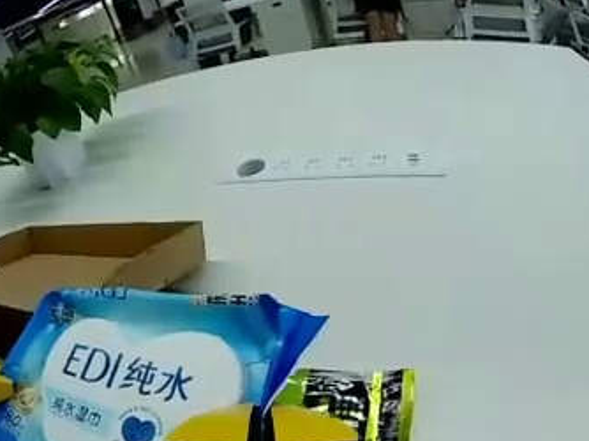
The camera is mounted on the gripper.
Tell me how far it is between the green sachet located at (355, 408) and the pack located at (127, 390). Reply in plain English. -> The direct distance between the green sachet located at (355, 408) and the pack located at (127, 390) works out to 15.5 centimeters.
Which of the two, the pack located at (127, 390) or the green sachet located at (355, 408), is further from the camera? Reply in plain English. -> Between the pack located at (127, 390) and the green sachet located at (355, 408), the greater distance from the camera belongs to the green sachet.
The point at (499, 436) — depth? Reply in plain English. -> The point at (499, 436) lies at roughly 18.1 centimeters from the camera.
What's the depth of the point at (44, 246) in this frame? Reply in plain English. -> Seen from the camera, the point at (44, 246) lies at a depth of 42.3 centimeters.
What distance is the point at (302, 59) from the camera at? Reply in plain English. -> The point at (302, 59) is at a depth of 87.1 centimeters.
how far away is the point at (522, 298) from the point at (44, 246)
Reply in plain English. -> The point at (44, 246) and the point at (522, 298) are 55.2 centimeters apart.
